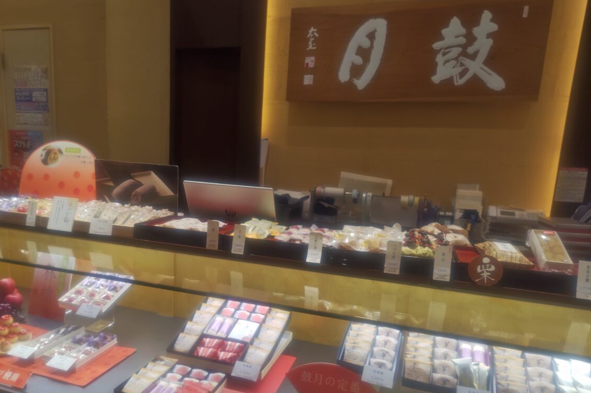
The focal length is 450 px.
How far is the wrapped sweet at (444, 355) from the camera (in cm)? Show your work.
Endpoints: (433, 353), (457, 355)
Physical size ≈ 6.7 cm
Apparent size = sqrt((457 - 433)^2 + (355 - 353)^2) = 24 px
Depth = focal length * physical size / apparent size = 450 * 6.7 / 24 = 125.6 cm
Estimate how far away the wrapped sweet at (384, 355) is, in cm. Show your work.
Endpoints: (371, 351), (395, 357)
Physical size ≈ 7.0 cm
Apparent size = sqrt((395 - 371)^2 + (357 - 351)^2) = 25 px
Depth = focal length * physical size / apparent size = 450 * 7.0 / 25 = 126.0 cm
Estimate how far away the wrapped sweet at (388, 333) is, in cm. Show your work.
Endpoints: (377, 329), (399, 335)
Physical size ≈ 7.0 cm
Apparent size = sqrt((399 - 377)^2 + (335 - 329)^2) = 23 px
Depth = focal length * physical size / apparent size = 450 * 7.0 / 23 = 137.0 cm
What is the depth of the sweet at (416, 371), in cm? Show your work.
Endpoints: (403, 372), (431, 372)
Physical size ≈ 7.7 cm
Apparent size = 431 - 403 = 28 px
Depth = focal length * physical size / apparent size = 450 * 7.7 / 28 = 123.8 cm
